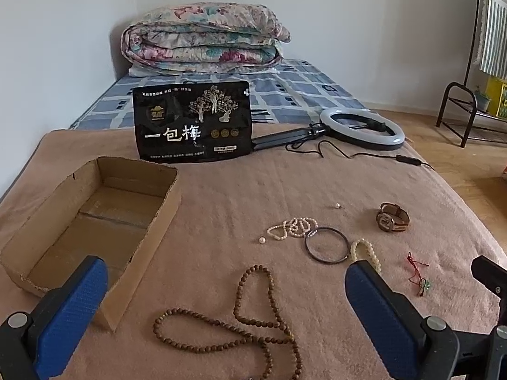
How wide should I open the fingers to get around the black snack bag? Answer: 0.159 m or so.
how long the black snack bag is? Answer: Estimated 0.236 m.
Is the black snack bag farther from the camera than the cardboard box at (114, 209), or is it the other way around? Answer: The black snack bag is deeper.
